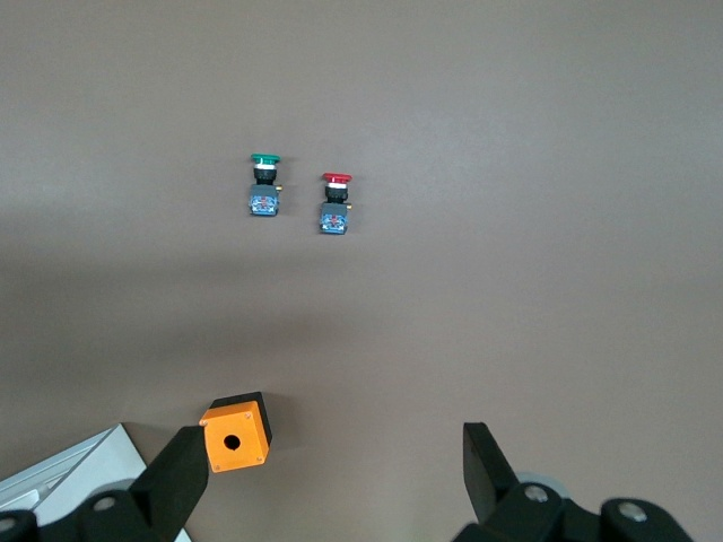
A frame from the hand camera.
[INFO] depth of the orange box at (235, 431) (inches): 23.0
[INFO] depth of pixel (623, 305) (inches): 24.8
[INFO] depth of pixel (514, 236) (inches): 24.0
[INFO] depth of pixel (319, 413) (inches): 25.5
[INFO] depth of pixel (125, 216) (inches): 23.3
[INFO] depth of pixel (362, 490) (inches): 26.4
